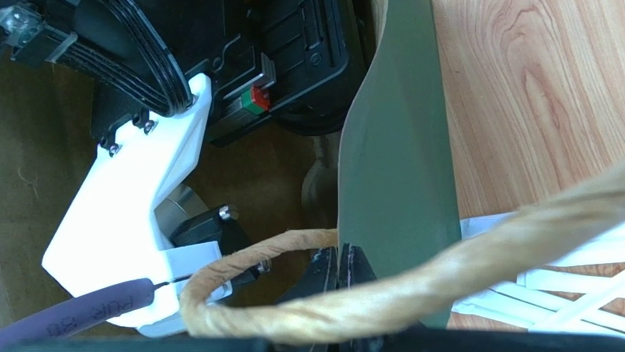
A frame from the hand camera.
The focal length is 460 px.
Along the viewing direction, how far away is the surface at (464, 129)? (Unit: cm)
34.6 cm.
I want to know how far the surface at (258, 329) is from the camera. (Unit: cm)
8.4 cm.
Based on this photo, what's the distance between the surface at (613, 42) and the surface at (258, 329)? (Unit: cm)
33.6 cm.
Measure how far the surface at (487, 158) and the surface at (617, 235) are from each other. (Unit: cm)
10.3 cm.
